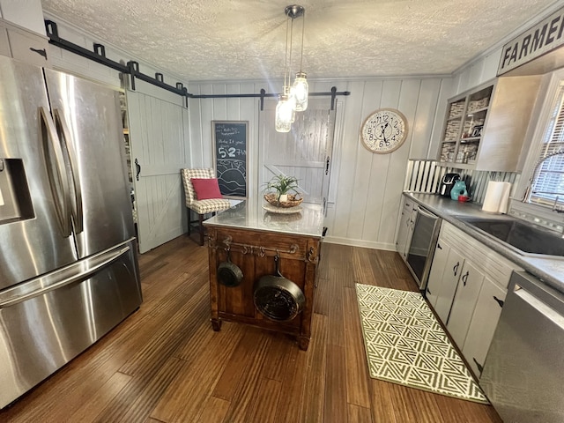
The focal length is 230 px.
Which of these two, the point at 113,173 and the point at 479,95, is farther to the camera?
the point at 479,95

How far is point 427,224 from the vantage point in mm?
2441

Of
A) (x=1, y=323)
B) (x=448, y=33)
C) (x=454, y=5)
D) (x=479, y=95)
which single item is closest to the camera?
(x=1, y=323)

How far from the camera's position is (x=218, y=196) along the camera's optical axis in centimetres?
385

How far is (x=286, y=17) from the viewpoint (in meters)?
1.85

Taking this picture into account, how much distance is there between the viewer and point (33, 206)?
49.8 inches

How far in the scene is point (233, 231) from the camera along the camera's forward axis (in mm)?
1615

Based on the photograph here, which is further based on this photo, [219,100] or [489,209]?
[219,100]

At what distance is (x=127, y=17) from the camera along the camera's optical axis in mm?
1935

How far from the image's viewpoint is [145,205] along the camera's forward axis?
3.19m

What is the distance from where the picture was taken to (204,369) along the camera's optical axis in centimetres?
155

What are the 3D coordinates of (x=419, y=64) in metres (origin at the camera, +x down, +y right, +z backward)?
(-1.72, 1.61, -2.70)

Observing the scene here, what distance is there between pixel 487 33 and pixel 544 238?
174 centimetres

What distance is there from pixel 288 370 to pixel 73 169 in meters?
1.87

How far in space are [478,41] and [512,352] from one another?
254 centimetres

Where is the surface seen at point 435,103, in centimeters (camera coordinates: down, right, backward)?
(-145, 207, -311)

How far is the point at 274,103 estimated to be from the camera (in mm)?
3592

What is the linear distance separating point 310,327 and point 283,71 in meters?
3.18

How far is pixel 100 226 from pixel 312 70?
9.68 ft

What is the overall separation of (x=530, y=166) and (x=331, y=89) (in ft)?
7.82

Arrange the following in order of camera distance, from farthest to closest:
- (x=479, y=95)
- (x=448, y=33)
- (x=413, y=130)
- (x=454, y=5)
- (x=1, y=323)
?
(x=413, y=130) → (x=479, y=95) → (x=448, y=33) → (x=454, y=5) → (x=1, y=323)

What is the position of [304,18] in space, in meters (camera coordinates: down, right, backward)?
(-1.54, 0.18, -1.84)

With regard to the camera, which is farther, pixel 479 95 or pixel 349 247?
pixel 349 247
